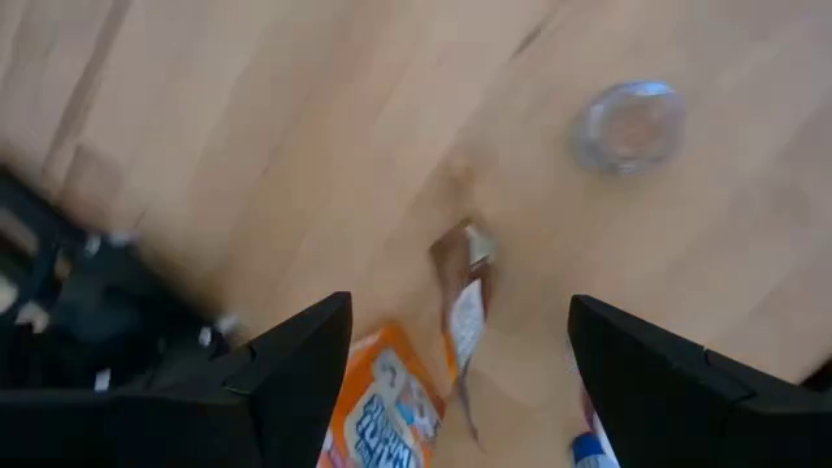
Along the approach vector, what's the offset from the TCP to the orange box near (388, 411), in centimetres?
=> 8.0 cm.
What's the planar correction from the current tool axis to the orange box, in centimetres?
=> Left: 2.7 cm, down: 10.6 cm.
How far is the brown packet laterally from where the fingertips are, in centimetres?
=> Right: 1.0 cm.
What is the projected distance from the fingertips to the brown packet along the approach direction, in centimetres?
=> 8.6 cm.
